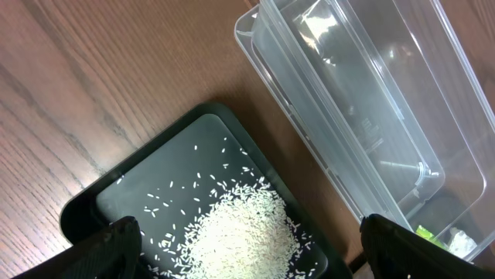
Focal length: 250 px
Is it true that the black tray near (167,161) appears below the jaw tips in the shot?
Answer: no
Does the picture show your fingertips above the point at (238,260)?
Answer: yes
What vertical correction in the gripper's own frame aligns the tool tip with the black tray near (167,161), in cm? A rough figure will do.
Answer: 7 down
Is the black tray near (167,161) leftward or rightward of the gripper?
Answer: left
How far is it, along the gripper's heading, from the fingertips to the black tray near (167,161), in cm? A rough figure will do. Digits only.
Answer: 17
